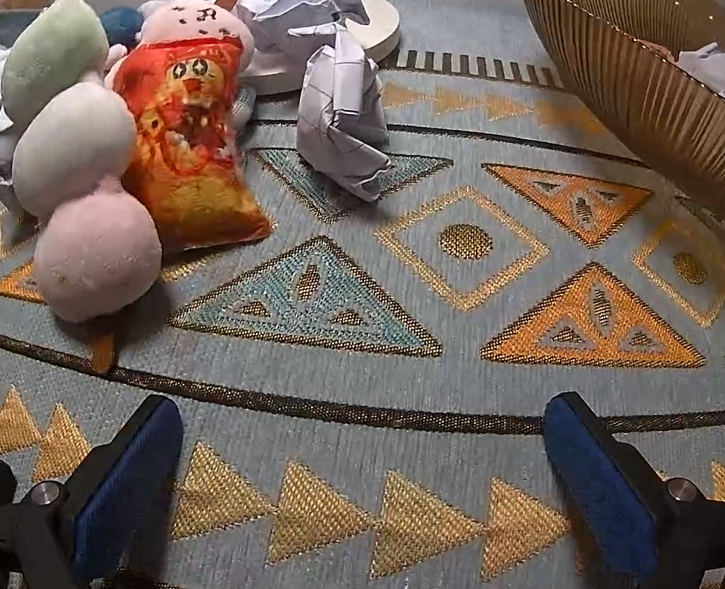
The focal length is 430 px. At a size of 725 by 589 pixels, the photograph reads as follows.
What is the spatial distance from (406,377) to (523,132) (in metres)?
0.138

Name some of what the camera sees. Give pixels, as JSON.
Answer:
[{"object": "amber bowl", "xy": [681, 131]}, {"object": "snack bag", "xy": [188, 137]}]

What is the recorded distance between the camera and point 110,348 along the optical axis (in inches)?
4.92

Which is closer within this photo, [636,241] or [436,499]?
[436,499]

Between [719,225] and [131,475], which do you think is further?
[719,225]

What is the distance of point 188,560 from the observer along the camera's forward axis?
9.0 centimetres

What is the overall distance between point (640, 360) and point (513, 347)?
0.048 metres

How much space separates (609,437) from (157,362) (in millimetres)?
128

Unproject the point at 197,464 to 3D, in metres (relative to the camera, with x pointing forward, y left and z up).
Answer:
(0.106, 0.045, -0.048)

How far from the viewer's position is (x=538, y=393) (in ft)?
0.387

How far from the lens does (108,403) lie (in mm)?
115

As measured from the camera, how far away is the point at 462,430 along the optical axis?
4.43 inches

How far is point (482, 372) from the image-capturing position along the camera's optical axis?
122 millimetres

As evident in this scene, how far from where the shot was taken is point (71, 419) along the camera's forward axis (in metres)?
0.111

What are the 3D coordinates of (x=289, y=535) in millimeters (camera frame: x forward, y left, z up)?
(96, 18, -62)

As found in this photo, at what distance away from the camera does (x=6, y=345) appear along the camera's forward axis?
0.407ft

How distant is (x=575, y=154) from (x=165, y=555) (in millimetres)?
224

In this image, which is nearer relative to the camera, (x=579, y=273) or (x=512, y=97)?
(x=579, y=273)
